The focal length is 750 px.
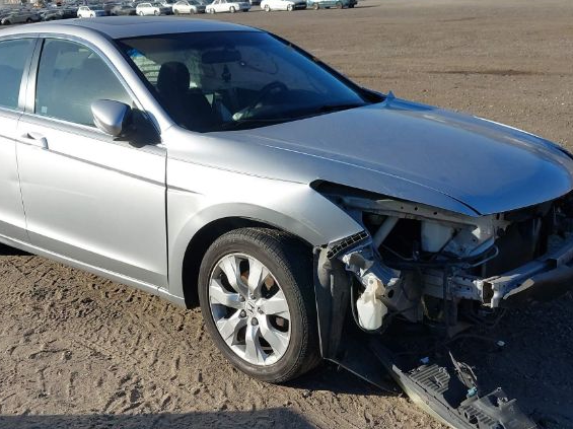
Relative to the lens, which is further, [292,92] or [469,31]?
[469,31]

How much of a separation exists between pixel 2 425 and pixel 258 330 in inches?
50.6

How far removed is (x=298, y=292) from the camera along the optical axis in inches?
136

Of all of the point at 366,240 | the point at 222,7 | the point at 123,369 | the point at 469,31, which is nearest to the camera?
the point at 366,240

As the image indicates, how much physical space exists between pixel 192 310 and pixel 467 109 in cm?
742

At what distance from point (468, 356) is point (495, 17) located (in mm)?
30435

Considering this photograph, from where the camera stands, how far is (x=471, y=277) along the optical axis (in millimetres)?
3373

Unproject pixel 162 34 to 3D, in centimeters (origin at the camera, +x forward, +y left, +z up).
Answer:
(470, 78, 113)

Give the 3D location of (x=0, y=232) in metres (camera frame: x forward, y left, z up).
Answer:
(5.07, 1.95, -0.12)

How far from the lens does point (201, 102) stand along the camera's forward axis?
4.27 metres

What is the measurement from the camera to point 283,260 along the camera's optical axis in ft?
11.4

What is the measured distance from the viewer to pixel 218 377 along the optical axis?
3.87 meters

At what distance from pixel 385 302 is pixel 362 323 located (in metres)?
0.14

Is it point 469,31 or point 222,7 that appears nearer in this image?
point 469,31

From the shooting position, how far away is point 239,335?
12.6 ft

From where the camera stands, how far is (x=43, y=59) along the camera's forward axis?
4.78 metres

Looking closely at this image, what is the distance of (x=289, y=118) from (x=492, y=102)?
25.7 ft

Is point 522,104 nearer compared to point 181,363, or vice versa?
point 181,363

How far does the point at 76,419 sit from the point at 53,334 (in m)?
1.01

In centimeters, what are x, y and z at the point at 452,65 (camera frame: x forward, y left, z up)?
(1647, -363, 325)

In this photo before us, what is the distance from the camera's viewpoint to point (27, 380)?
3.87m

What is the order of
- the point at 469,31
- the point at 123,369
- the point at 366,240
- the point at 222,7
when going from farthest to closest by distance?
1. the point at 222,7
2. the point at 469,31
3. the point at 123,369
4. the point at 366,240

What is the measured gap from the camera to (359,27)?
31545 millimetres
